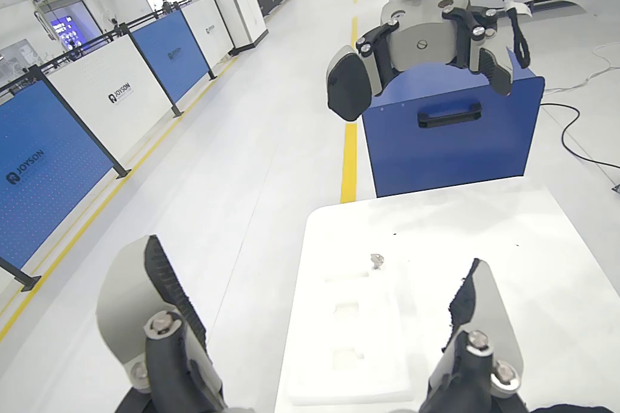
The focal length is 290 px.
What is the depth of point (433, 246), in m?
0.633
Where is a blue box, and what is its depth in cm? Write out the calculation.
Pixel: (489, 143)
Opposite edges: (366, 136), (538, 109)
Apparent size = √((538 - 366)² + (136 - 109)²) = 174 px
Actual size ≈ 40.4 cm
Distance = focal length × actual size / apparent size = 290 × 40.4 / 174 = 67.3 cm
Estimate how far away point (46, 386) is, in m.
1.425
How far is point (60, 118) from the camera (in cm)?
242.3
